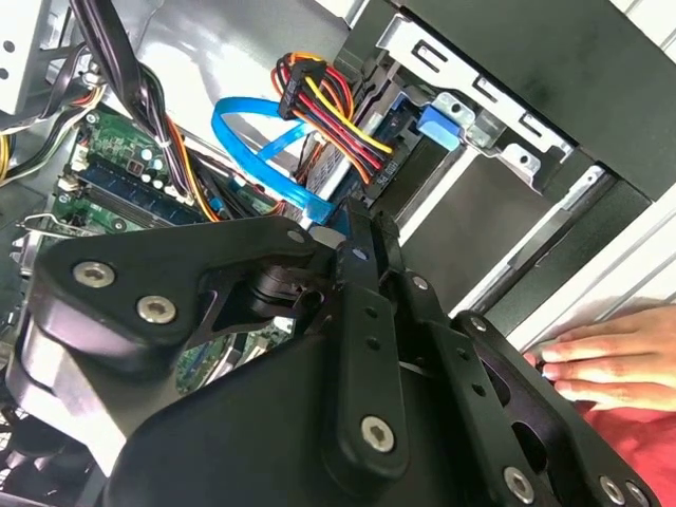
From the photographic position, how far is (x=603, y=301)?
40.6 centimetres

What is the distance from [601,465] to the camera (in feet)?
0.288

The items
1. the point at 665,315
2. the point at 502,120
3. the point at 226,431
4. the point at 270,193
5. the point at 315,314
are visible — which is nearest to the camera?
the point at 226,431

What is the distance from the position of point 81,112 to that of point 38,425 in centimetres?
24.4

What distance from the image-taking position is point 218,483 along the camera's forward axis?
0.056m

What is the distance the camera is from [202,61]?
0.294 meters

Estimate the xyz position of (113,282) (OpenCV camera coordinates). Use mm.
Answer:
(-40, 6, 74)

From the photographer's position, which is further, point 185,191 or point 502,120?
point 185,191

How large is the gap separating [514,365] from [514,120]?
3.46 inches

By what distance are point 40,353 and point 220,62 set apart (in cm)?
27.0

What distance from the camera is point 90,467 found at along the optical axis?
1.064 ft

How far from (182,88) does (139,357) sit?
28.2 cm

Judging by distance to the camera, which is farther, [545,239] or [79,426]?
[545,239]

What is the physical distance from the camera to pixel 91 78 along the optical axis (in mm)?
254

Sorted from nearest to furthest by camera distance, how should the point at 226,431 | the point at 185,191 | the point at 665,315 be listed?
the point at 226,431 < the point at 185,191 < the point at 665,315

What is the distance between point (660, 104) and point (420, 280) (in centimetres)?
10.4

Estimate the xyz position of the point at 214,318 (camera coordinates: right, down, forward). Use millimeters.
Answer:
(-30, 17, 102)

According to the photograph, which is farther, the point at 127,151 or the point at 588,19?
the point at 127,151

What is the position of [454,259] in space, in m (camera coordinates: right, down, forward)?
(0.072, 0.005, 0.255)

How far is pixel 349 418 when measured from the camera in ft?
0.215

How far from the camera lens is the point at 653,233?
0.368 m

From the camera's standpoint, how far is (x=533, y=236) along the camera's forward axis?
0.570 ft

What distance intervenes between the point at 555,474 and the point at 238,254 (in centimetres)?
8.5
